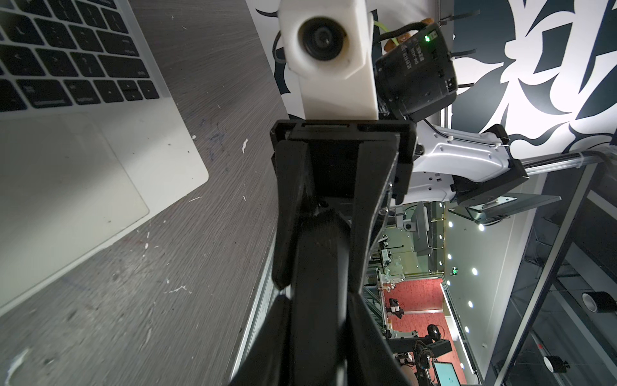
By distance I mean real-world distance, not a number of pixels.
The vector from the spot at pixel (283, 199) to the spot at pixel (89, 155) has a length of 16 centimeters.
The image puts the spot at pixel (172, 347) at a depth of 20 centimeters.
For the spot at pixel (89, 155) versus the spot at pixel (530, 95), closer to the camera is the spot at pixel (89, 155).
